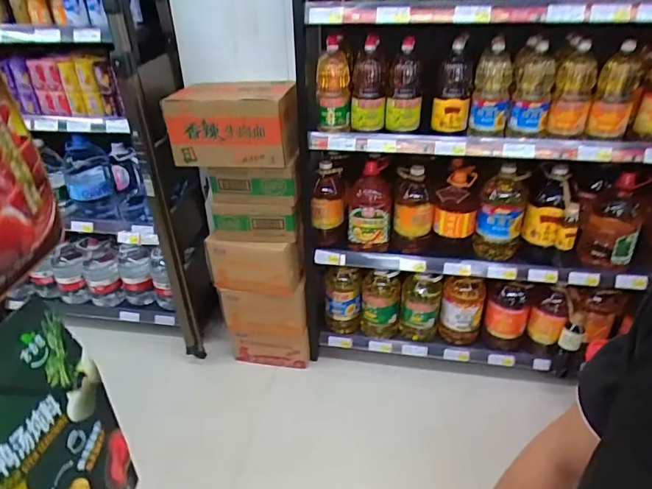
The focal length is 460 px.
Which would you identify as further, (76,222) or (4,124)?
(76,222)

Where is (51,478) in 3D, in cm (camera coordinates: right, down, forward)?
(-21.9, 18.6, 36.4)

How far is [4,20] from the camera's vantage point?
1376mm

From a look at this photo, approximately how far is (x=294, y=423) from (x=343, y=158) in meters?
1.079

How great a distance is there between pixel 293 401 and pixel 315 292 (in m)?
0.484

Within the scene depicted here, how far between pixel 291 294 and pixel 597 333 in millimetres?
1086

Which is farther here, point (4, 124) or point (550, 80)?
point (550, 80)

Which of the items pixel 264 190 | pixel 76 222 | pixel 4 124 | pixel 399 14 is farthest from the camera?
pixel 76 222

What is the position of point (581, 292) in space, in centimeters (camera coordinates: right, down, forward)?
(86.9, 16.4, 155.3)

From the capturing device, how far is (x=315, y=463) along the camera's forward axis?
1562 mm

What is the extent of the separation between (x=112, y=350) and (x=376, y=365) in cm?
116.5

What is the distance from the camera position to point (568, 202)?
1.368 m

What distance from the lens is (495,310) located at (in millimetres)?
1673

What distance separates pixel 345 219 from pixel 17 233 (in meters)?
1.490

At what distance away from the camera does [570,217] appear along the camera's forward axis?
54.75 inches

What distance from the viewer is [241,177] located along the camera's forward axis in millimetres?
1506

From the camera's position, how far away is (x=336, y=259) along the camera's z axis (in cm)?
166.0

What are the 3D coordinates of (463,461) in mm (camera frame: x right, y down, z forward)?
(437, 686, 1446)

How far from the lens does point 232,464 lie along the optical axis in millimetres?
2190

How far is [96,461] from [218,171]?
46.64 inches

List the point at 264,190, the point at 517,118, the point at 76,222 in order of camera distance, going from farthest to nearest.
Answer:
the point at 76,222 → the point at 264,190 → the point at 517,118

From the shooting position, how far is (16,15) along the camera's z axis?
1.370m

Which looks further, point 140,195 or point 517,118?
point 140,195
